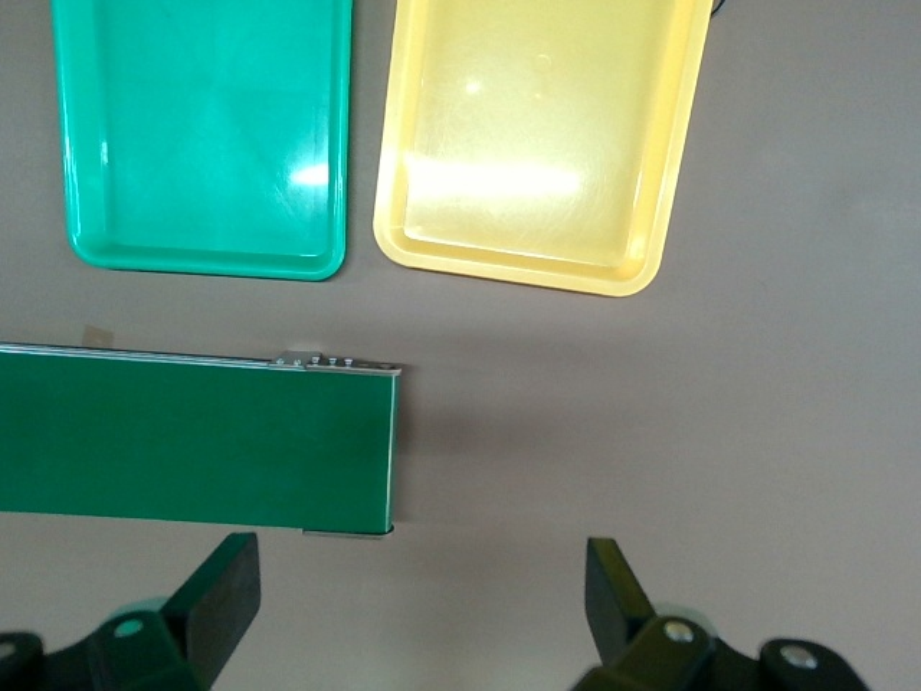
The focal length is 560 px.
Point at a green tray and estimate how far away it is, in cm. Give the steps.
Position in the image: (206, 107)
Edge pixels: (62, 140), (346, 140)
Size in the image = 346 - 62 = 284 px
Actual size ≈ 25.1 cm
Distance = focal length · actual size / size in the image = 560 · 25.1 / 284 = 49.5 cm
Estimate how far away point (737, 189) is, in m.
0.53
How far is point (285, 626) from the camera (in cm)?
60.7
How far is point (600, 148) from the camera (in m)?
0.52
